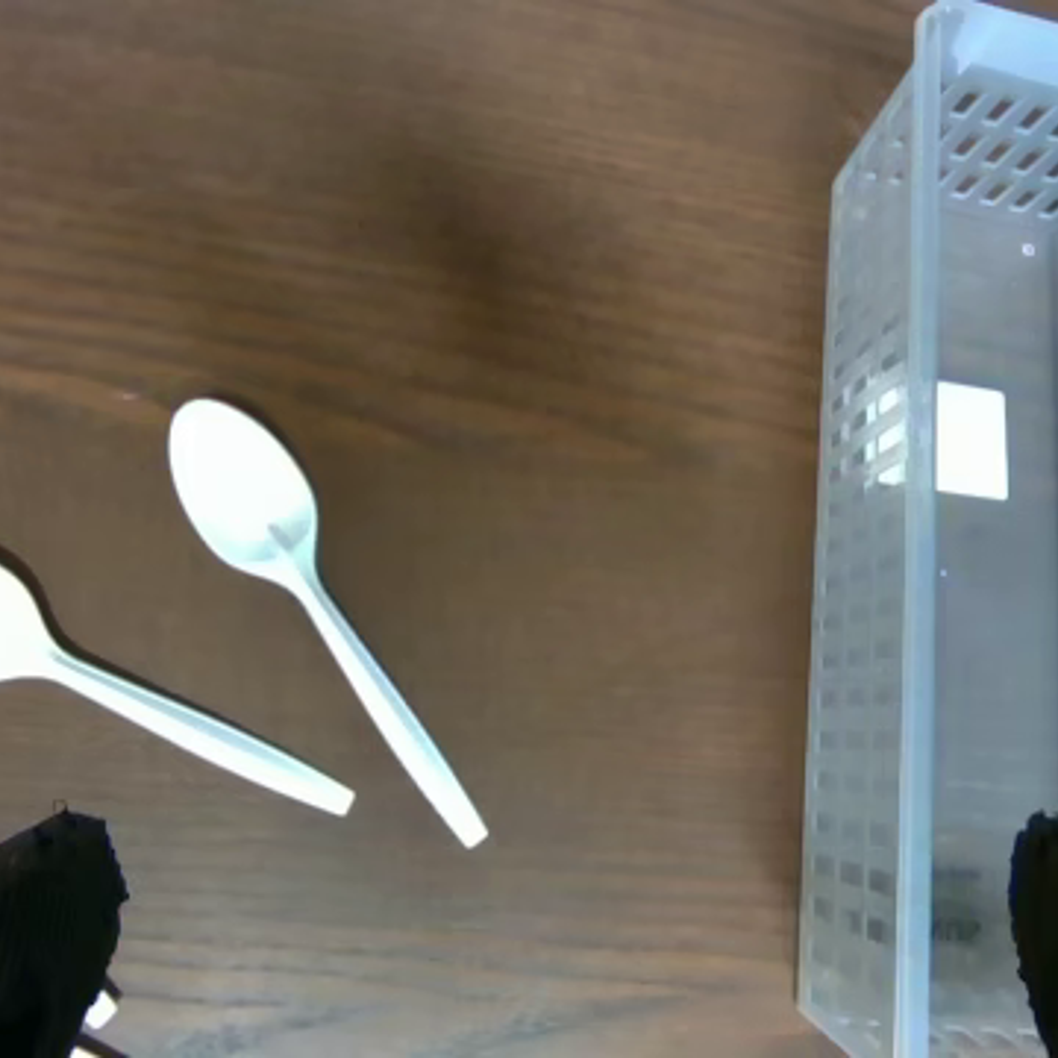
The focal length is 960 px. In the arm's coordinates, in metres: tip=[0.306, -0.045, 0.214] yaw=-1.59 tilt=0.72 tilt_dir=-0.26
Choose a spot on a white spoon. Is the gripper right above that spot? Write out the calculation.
White spoon: at (242, 486)
Spot straight below the gripper: (403, 794)
Error right in the image ≈ -0.058 m
Error up in the image ≈ 0.098 m
Image right, in the arm's axes = (cos(yaw), sin(yaw)) = (cos(-1.59), sin(-1.59)) = (-0.019, -1.000)
Image up, in the arm's axes = (-sin(yaw), cos(yaw)) = (1.000, -0.019)
Move = error right × image right + error up × image up = -0.058 × (-0.019, -1.000) + 0.098 × (1.000, -0.019) = (0.099, 0.056) m
New position = tip + move = (0.306, -0.045) + (0.099, 0.056) = (0.405, 0.011) m
Distance to move = √(0.099² + 0.056²) = 0.114 m
Lined up (within 0.02 m)? 0.114 ≥ 0.02, so no
